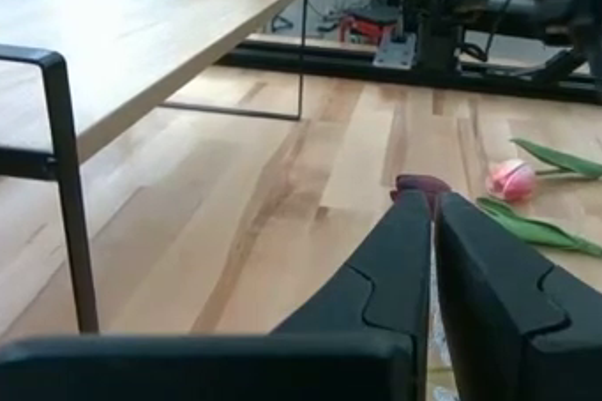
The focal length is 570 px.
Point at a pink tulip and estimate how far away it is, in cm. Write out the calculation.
Location: (511, 181)
Edges: (488, 181), (535, 181)
Apparent span = 535 − 488 = 47 px
Actual span ≈ 4.0 cm
Distance from the camera = focal length × actual span ÷ apparent span = 570 × 4.0 ÷ 47 = 48.5 cm
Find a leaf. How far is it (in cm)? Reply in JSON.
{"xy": [549, 156], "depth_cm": 54.9}
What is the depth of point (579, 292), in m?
0.07
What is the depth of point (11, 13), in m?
0.37
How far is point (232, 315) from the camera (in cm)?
33.8
